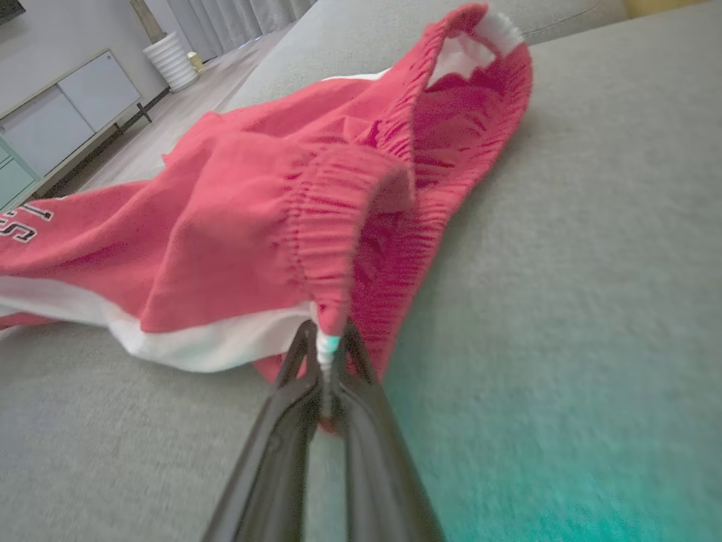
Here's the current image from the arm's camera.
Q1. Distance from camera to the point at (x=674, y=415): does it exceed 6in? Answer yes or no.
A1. No

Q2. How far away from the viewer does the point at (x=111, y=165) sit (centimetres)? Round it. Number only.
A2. 217

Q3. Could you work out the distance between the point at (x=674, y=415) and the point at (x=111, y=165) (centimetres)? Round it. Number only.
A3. 271

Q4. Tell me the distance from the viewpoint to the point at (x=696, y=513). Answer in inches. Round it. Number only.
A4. 3

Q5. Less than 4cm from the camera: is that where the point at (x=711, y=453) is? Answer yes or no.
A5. No

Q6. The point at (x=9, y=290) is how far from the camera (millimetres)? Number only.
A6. 178

